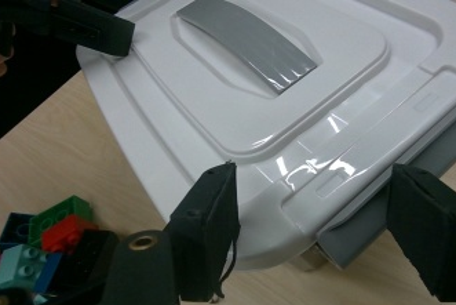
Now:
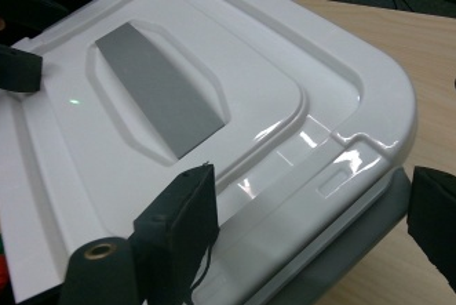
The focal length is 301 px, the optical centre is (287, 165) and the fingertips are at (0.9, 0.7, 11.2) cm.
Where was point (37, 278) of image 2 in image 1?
[170, 188]
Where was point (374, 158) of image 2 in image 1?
out of view
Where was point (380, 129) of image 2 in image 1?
out of view
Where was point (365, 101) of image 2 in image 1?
[446, 41]
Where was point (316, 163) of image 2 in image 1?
[408, 88]
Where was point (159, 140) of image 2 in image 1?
[256, 81]
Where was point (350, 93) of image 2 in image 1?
[428, 38]
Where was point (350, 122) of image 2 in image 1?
[434, 57]
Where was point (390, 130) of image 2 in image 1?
out of view
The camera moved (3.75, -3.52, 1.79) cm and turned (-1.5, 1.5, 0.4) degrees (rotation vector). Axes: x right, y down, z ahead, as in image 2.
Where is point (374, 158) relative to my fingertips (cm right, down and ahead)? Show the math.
In image 1: out of view, so can't triangulate
Depth ≈ 10.4 cm
Right of the camera = (x − centre x) × depth / focal length = (374 − 287) × 10.4 / 301 = 3.0 cm
Down from the camera = (y − centre y) × depth / focal length = (158 − 165) × 10.4 / 301 = -0.2 cm
From the fingertips = (right, down, depth) − fingertips = (3.0, -0.2, 10.4) − (0.9, 0.7, 11.2) = (2.1, -0.9, -0.8) cm
Would closing now pinch that exact spot? maybe
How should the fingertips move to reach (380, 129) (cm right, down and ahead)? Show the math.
In image 1: out of view, so can't triangulate
Depth ≈ 10.8 cm
Right of the camera = (x − centre x) × depth / focal length = (380 − 287) × 10.8 / 301 = 3.3 cm
Down from the camera = (y − centre y) × depth / focal length = (129 − 165) × 10.8 / 301 = -1.3 cm
From the fingertips = (right, down, depth) − fingertips = (3.3, -1.3, 10.8) − (0.9, 0.7, 11.2) = (2.4, -2.0, -0.4) cm
Would closing now pinch that exact spot? no
